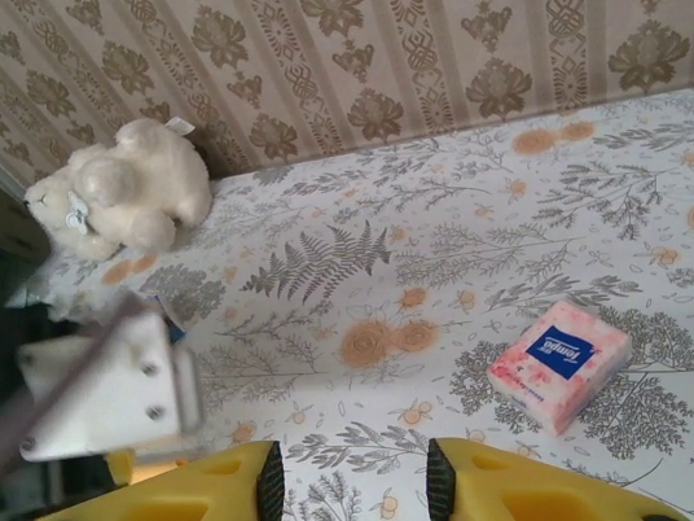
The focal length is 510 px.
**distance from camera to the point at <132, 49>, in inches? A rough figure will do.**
24

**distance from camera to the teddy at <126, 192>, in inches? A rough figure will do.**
21

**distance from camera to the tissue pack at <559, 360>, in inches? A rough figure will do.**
12

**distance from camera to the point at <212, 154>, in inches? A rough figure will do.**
28

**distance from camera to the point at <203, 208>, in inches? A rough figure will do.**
24

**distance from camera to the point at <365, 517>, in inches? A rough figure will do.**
13

